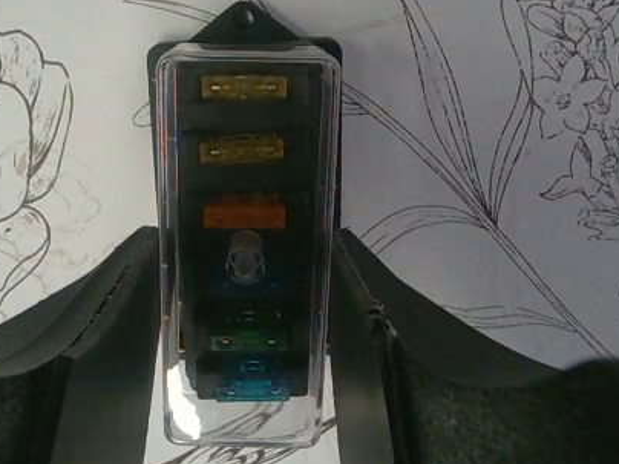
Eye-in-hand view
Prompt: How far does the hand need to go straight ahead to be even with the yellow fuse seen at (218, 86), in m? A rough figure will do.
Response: about 0.02 m

